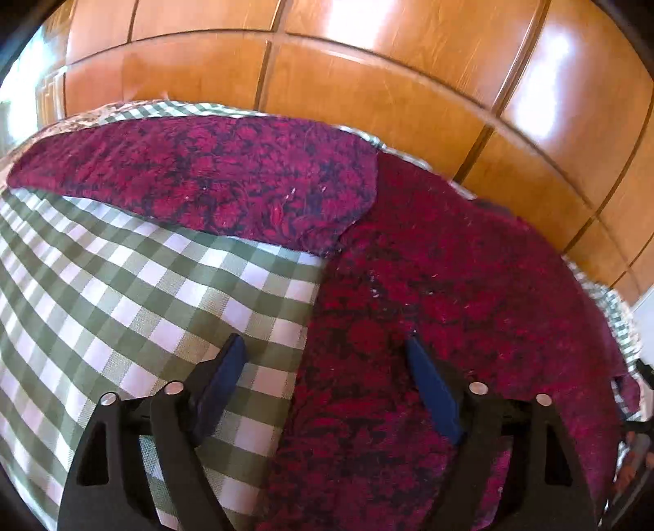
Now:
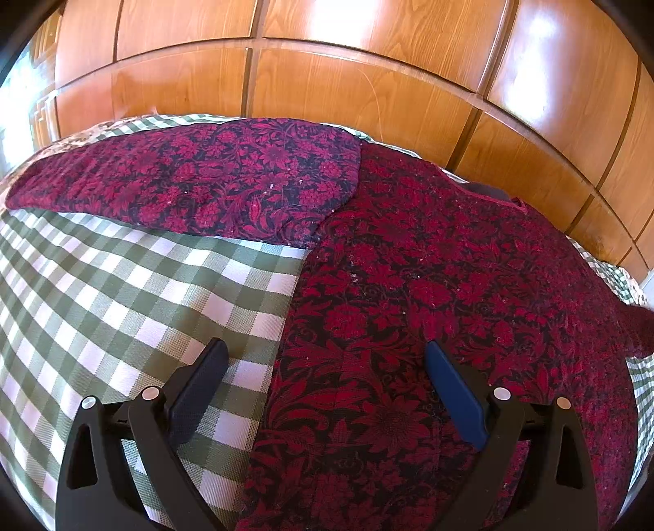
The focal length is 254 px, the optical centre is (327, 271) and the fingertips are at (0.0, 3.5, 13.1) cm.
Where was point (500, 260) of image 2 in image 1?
[505, 279]
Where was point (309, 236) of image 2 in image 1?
[330, 247]
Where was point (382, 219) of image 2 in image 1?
[400, 233]
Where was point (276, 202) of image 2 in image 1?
[299, 209]
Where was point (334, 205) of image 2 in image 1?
[354, 216]
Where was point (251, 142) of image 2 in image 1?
[271, 141]
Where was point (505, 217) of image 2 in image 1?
[509, 235]
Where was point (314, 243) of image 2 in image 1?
[334, 253]
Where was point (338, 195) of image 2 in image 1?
[358, 205]
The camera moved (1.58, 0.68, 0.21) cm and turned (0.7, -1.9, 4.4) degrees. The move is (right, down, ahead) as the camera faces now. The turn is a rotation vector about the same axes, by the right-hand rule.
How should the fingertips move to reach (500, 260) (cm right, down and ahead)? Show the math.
In image 1: (505, 279)
Lens distortion: too large to triangulate
Estimated depth ≈ 16.8 cm
Right of the camera ≈ 13.8 cm
Down from the camera ≈ -0.9 cm
From the fingertips = (right, down, depth) − fingertips = (13.8, -0.9, 16.8) − (0.0, 3.5, 13.1) = (13.8, -4.4, 3.7) cm
Between the fingers? no
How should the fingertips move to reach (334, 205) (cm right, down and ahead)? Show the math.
In image 1: (354, 216)
Lens distortion: small
Without the rotation = (354, 216) rotated by (-0.7, 1.9, -4.4) degrees = (358, 217)
Parallax in x = 358 − 334 = 24 px
Pixels from centre = 358 − 327 = 31 px
Depth = (focal length × move right − pixels from centre × move ahead) / parallax = (254 × 1.58 − 31 × 0.21) / 24 = (401.32 − 6.51) / 24 = 394.81 / 24 = 16.5 cm
Right of the camera = (x − centre x) × depth / focal length = (334 − 327) × 16.5 / 254 = 0.5 cm
Down from the camera = (y − centre y) × depth / focal length = (205 − 271) × 16.5 / 254 = -4.3 cm
From the fingertips = (right, down, depth) − fingertips = (0.5, -4.3, 16.5) − (0.0, 3.5, 13.1) = (0.5, -7.8, 3.4) cm
Between the fingers? no
